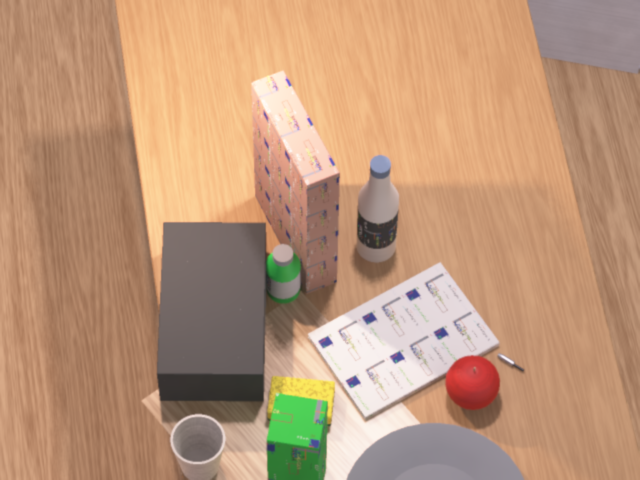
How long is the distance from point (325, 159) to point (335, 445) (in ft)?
1.397

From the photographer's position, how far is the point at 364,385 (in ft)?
11.361

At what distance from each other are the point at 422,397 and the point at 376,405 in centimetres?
7.1

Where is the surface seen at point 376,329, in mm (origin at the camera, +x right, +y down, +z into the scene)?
(83, 132, 3510)

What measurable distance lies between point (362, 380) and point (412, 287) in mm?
173

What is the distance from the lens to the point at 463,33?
12.443 feet

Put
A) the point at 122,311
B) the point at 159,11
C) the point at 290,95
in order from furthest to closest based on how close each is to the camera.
the point at 122,311 → the point at 159,11 → the point at 290,95

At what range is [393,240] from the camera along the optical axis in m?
3.548

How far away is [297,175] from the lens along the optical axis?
3.314 meters

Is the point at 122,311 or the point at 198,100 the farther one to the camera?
the point at 122,311

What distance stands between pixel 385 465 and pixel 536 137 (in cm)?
61.5

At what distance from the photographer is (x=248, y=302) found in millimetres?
3444

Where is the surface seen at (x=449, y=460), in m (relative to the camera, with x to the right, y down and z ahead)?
(0.186, 0.316, 3.408)

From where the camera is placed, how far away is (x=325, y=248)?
11.344 feet

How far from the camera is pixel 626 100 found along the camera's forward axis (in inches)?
175.49

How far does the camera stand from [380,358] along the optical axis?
11.435ft

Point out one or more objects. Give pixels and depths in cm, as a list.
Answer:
- cup (198,446): 341.2 cm
- box (212,312): 343.5 cm

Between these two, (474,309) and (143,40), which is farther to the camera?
(143,40)
